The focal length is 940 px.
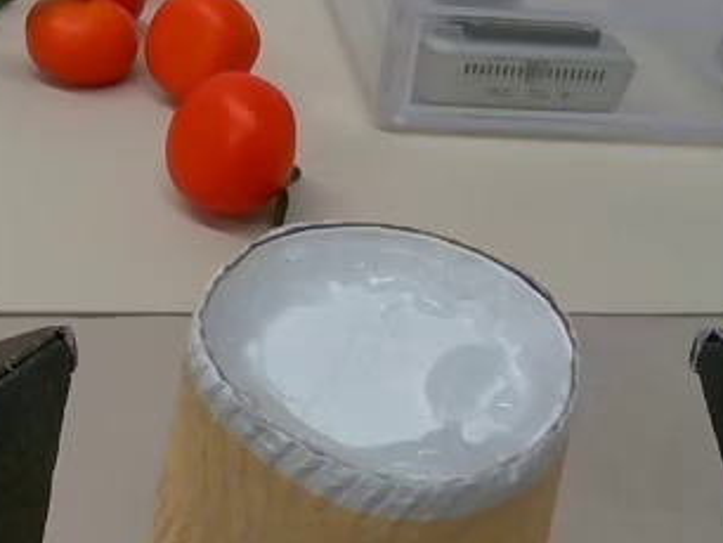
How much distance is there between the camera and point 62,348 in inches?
3.93

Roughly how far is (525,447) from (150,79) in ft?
0.97

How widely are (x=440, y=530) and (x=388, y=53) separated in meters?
0.27

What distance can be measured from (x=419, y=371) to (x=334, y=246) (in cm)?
2.8

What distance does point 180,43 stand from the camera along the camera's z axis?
1.117 ft

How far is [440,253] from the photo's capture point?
0.14 meters

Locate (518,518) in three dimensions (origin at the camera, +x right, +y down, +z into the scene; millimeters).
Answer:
(20, 31, 118)

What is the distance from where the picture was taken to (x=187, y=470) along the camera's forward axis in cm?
12.3

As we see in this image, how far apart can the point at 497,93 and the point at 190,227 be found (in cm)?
14.2

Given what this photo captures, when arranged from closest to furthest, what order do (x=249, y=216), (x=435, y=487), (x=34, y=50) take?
1. (x=435, y=487)
2. (x=249, y=216)
3. (x=34, y=50)

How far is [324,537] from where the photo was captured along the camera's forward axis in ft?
0.36

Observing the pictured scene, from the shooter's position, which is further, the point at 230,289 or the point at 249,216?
the point at 249,216

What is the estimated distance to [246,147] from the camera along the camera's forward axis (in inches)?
11.01

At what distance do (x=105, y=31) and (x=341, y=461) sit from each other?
0.28 meters

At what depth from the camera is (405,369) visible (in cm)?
12.3

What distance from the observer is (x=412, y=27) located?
35.0 centimetres

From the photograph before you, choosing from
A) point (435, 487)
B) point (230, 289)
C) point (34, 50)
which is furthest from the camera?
point (34, 50)

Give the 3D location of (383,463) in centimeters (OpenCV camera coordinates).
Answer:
(0.3, 2.2, 10.8)

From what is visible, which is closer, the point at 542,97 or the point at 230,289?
the point at 230,289

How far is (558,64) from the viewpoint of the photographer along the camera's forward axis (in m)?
0.37

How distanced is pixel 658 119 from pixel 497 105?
0.07 m

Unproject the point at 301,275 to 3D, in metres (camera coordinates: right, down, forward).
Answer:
(-0.009, 0.001, 0.135)
